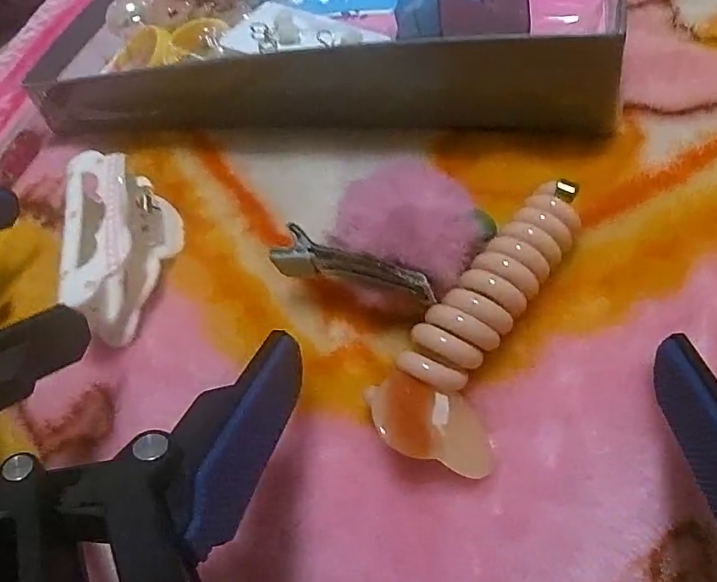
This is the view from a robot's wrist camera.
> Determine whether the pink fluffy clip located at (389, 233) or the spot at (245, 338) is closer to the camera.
the pink fluffy clip located at (389, 233)
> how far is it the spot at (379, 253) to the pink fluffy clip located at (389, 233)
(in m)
0.005 m
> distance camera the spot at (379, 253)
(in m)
0.122 m
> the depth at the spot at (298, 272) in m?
0.141 m
